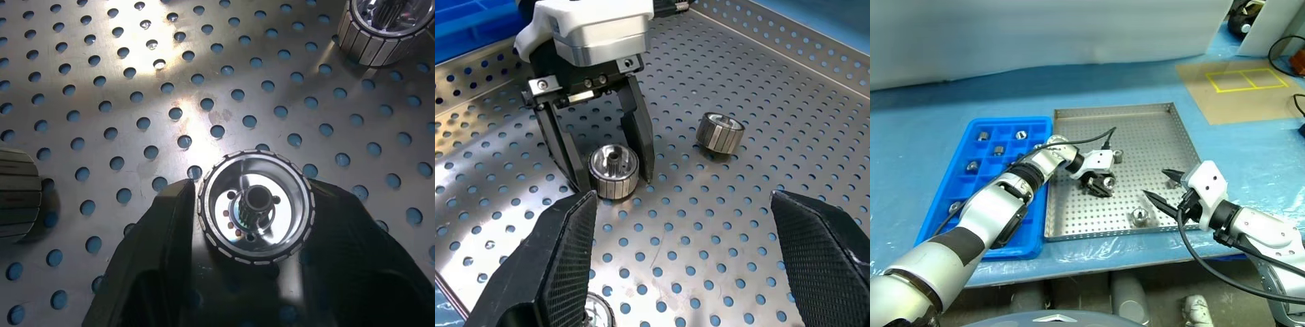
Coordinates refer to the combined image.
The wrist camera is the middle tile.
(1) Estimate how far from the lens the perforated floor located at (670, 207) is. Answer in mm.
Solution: 238mm.
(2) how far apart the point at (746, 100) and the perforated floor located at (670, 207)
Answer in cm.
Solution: 15.9cm.
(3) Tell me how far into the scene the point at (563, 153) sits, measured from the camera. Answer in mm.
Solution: 212mm.
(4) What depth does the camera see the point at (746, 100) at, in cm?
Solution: 33.5cm.
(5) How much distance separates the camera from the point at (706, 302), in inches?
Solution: 7.8in.
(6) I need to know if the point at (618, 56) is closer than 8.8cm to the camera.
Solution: No.
